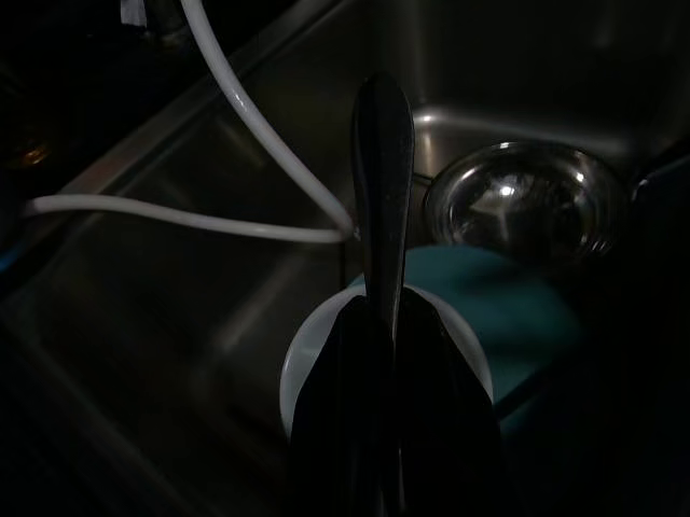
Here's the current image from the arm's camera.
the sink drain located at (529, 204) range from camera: 40.1 centimetres
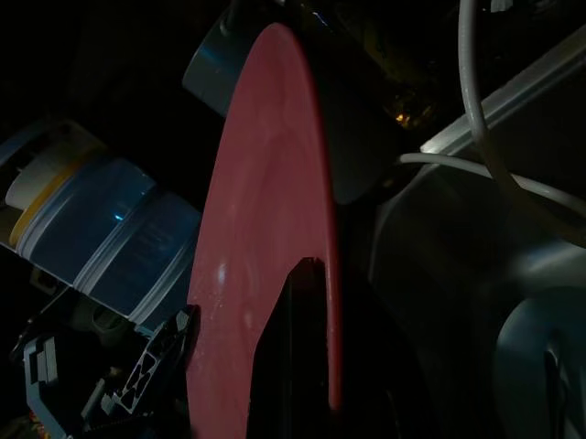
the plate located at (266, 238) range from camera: 16.7 centimetres
